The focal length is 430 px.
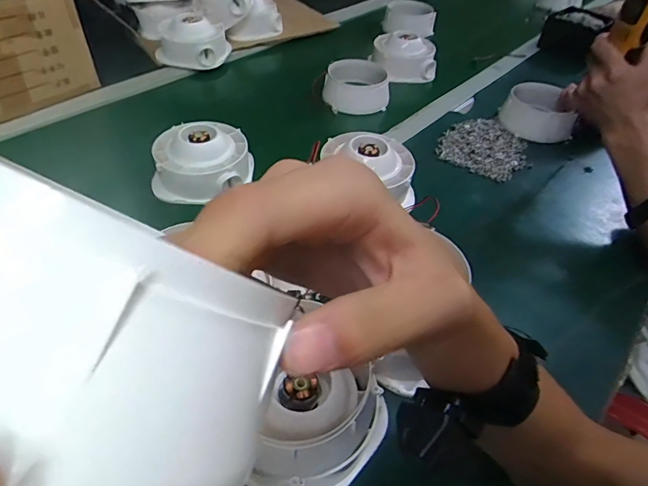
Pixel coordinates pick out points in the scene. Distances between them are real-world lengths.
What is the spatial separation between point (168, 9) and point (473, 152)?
0.72 metres

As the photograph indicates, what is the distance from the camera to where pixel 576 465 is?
0.908ft

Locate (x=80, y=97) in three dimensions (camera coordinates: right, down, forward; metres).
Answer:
(-0.428, -0.257, 0.750)

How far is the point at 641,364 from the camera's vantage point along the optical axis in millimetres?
647

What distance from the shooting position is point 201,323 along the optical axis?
0.09 metres

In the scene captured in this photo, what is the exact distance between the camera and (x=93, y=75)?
0.75 metres

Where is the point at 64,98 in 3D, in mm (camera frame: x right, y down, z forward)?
(-443, -247, 727)

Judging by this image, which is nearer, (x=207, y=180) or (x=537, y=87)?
(x=207, y=180)

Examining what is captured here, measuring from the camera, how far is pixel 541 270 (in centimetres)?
60.5

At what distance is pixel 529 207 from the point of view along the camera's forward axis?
1.990 feet

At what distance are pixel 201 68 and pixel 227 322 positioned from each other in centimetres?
85.5

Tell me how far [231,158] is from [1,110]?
1.297 ft

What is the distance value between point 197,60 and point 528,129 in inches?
24.39

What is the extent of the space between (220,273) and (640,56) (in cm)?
59.8

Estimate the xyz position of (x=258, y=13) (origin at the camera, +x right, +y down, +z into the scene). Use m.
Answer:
(-0.141, -0.493, 0.915)

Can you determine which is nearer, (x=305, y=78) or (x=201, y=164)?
(x=201, y=164)

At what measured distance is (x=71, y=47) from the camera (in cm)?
69.3

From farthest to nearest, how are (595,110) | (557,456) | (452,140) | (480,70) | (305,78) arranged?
(305,78) → (480,70) → (452,140) → (595,110) → (557,456)

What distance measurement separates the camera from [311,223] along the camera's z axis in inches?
4.57

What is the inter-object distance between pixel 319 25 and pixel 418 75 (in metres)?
0.29

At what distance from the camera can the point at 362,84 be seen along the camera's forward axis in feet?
2.60

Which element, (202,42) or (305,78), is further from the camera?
(305,78)

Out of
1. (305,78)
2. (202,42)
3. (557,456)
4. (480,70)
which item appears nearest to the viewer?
(557,456)
